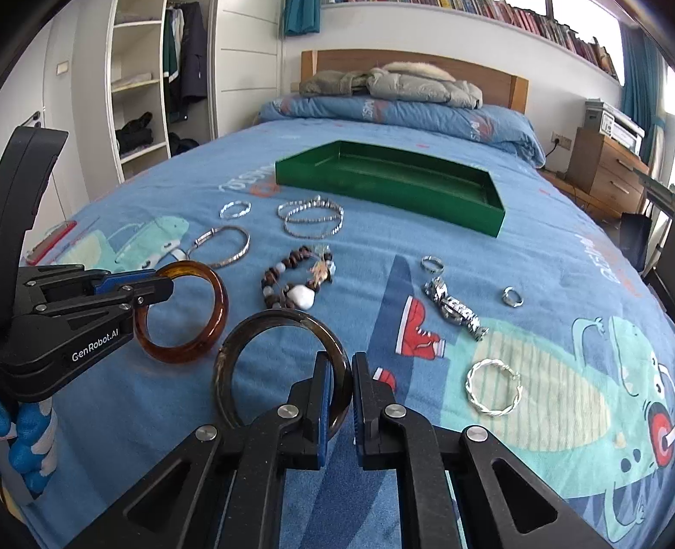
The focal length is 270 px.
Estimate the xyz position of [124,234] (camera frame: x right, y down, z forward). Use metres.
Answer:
(-0.302, -0.062, 0.285)

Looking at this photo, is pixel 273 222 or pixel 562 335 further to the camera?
pixel 273 222

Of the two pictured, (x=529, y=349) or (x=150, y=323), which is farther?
(x=150, y=323)

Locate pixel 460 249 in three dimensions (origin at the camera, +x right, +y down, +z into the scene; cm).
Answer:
(12.0, -2.5, 24.0)

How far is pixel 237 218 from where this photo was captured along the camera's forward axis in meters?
0.29

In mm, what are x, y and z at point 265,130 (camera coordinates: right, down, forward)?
(-285, -575, 919)

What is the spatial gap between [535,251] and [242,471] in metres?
0.34

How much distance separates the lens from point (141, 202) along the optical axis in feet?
1.22

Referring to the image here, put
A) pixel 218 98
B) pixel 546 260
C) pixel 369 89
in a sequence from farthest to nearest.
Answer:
pixel 218 98
pixel 369 89
pixel 546 260

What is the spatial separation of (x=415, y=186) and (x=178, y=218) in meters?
0.30

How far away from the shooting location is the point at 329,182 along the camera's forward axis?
0.33 m

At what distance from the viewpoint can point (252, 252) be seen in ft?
0.77

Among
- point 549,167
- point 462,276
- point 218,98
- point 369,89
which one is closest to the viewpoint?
point 462,276

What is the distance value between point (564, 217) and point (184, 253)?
0.65m

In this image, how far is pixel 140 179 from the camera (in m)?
0.53

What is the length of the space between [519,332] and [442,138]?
1074 mm

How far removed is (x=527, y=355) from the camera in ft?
0.48

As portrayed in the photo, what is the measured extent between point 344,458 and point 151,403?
12.0cm

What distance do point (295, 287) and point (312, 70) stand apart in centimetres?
202.6

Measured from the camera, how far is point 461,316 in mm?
171

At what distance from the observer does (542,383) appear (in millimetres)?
129

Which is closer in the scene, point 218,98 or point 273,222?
point 273,222

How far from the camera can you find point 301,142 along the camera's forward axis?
648mm
